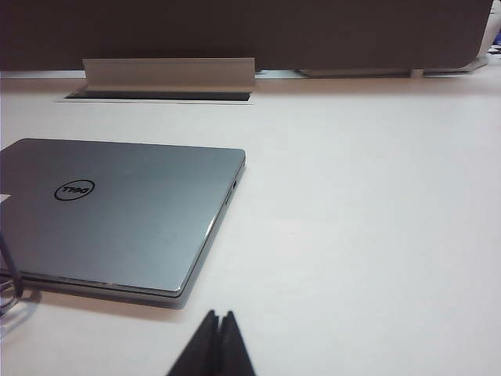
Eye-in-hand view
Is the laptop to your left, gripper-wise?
Yes
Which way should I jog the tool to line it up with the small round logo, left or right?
Left
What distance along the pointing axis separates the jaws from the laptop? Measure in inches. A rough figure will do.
8 inches
